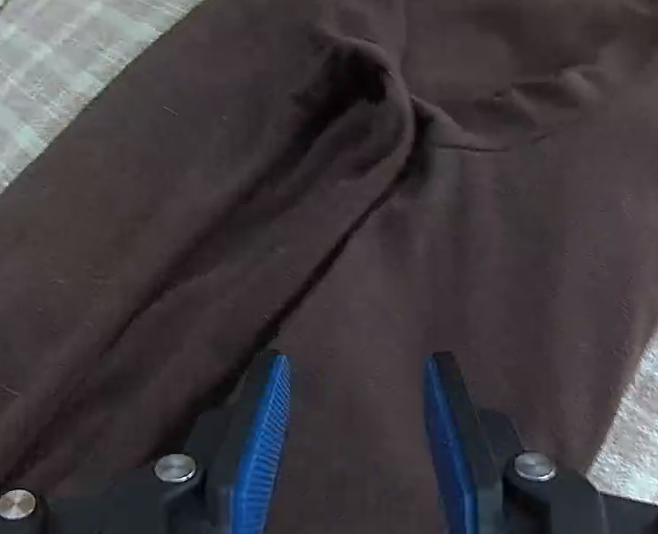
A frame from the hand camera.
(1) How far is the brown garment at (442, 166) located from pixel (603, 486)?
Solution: 11.6 centimeters
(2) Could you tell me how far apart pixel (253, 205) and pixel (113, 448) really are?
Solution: 9.0 centimeters
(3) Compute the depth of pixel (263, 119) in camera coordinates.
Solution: 18.4 centimeters
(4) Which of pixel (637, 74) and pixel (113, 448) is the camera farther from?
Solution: pixel (637, 74)
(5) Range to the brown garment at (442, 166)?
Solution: 16.8 centimeters
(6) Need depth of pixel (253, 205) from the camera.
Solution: 17.5 centimeters
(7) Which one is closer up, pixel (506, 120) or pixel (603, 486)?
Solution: pixel (603, 486)
